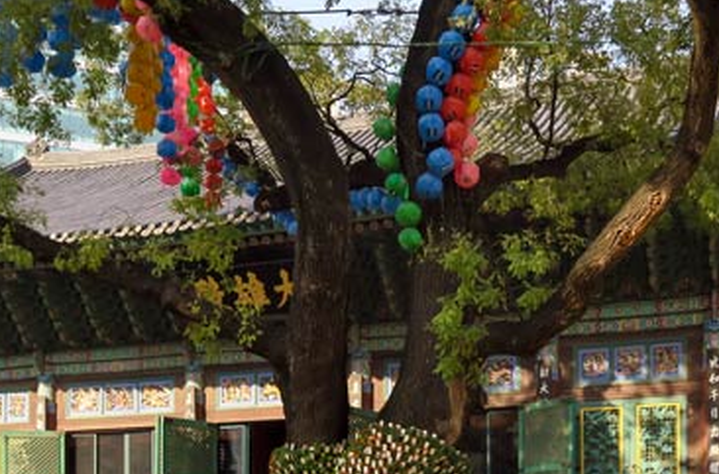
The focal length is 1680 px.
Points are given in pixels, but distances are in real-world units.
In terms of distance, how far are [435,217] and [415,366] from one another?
1559 millimetres

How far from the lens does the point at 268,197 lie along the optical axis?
1753cm

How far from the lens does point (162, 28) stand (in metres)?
15.3

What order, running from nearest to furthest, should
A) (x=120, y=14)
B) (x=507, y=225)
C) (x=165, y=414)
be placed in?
(x=120, y=14) < (x=507, y=225) < (x=165, y=414)

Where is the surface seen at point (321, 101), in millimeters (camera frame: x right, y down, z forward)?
(-429, -1516, 18964)

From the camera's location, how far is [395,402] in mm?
16153

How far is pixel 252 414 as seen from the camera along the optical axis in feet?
88.2

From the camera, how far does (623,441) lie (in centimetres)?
2357

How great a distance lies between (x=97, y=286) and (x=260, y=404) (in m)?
3.39

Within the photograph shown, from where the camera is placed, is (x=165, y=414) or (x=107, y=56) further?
(x=165, y=414)

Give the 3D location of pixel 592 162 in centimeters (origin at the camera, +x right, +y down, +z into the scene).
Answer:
(244, -78, 1761)

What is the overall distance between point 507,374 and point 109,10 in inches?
434

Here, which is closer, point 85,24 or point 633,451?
point 85,24

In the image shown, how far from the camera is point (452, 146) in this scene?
1617cm

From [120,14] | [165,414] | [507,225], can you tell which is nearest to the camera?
[120,14]

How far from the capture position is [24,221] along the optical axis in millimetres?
17563

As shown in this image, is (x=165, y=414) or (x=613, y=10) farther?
(x=165, y=414)

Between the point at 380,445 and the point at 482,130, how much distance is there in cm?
1032

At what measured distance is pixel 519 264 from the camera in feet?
48.4

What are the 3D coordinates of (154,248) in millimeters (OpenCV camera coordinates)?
(-2063, 120, 16945)

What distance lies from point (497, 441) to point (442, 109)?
395 inches

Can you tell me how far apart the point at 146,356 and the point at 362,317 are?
4184 millimetres

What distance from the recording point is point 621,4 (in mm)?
16624
